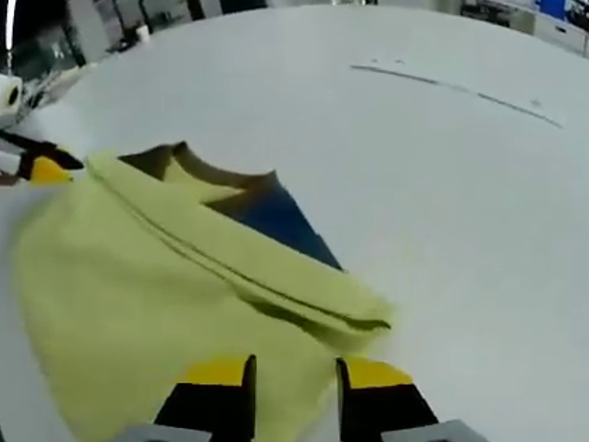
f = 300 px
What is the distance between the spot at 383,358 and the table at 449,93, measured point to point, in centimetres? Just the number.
29.8
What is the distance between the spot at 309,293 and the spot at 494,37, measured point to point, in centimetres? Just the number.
71.1
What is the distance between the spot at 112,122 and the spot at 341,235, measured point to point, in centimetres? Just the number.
44.2
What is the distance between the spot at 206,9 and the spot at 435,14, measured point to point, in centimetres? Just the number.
297.8
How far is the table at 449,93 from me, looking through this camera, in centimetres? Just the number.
28.6
